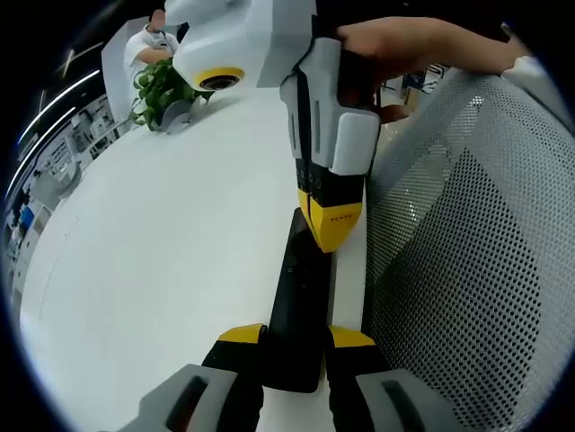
Checking the spot at pixel (182, 326) against the spot at pixel (269, 196), the one with less depth is the spot at pixel (182, 326).
The z-distance from the camera to the spot at pixel (205, 158) is 27 cm.
Comparing how far the spot at pixel (177, 167) and the spot at pixel (178, 304) are from the camera, the farther is the spot at pixel (177, 167).
Checking the spot at pixel (238, 77) against the spot at pixel (222, 255), the one with less depth is the spot at pixel (238, 77).
